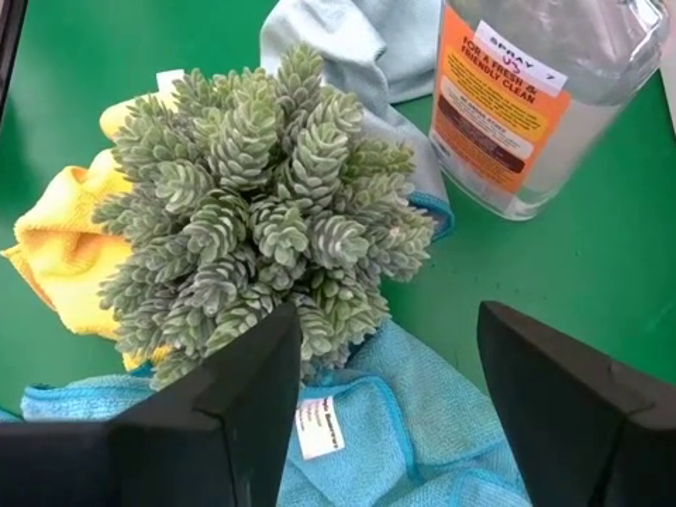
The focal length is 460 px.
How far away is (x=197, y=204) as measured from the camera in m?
0.165

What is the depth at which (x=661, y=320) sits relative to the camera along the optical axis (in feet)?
0.854

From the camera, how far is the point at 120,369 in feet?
0.967

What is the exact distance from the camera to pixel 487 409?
25.4cm

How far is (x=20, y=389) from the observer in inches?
11.76

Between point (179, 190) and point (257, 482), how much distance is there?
11.5cm

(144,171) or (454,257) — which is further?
(454,257)

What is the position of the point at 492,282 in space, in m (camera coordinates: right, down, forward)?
(0.094, 0.018, 0.279)

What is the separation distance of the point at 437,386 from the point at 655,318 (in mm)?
134

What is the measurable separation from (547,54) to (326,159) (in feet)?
0.285

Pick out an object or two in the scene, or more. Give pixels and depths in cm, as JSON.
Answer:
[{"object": "spiky ball", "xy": [261, 211], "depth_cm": 16.4}]

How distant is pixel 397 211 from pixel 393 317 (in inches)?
4.36

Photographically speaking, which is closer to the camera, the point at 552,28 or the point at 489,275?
the point at 552,28

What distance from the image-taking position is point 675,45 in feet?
0.912

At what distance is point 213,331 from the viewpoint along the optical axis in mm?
166

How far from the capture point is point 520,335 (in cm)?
8.4

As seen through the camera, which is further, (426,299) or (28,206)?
(28,206)

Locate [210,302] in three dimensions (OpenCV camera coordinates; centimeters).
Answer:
(-4.4, 1.7, 15.7)
